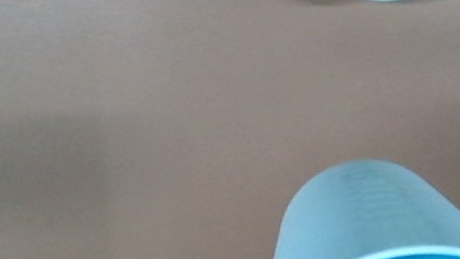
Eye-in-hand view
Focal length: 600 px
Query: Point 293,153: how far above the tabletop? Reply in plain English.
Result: Its height is 0.0 cm.
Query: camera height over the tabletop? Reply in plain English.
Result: It's 45.5 cm up.
